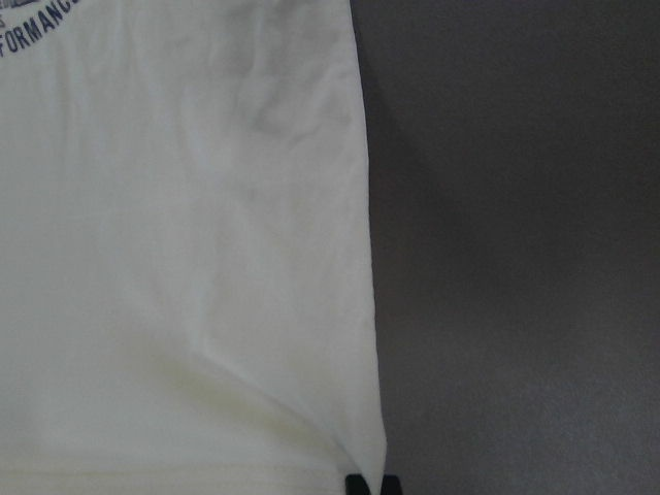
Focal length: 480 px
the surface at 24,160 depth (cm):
25.0
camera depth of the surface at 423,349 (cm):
22.0
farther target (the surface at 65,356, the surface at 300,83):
surface at 65,356
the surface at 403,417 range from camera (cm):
23.0
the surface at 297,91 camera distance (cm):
20.6
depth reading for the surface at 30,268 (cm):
26.4
